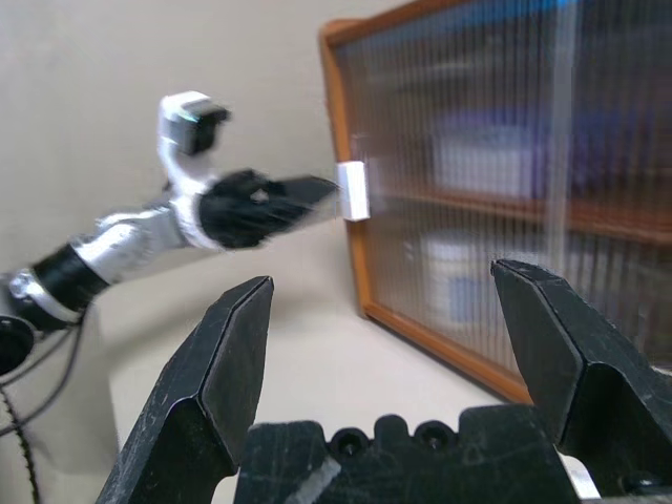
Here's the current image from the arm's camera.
The z-distance from the camera to the surface at x=666, y=130 is 8.1 inches.
The surface at x=527, y=23 has a depth from the camera of 9.7 inches.
The range from the camera to the surface at x=560, y=185 is 10.1 inches.
The straight-line distance between the surface at x=666, y=130 and the surface at x=379, y=41 is 8.9 inches.
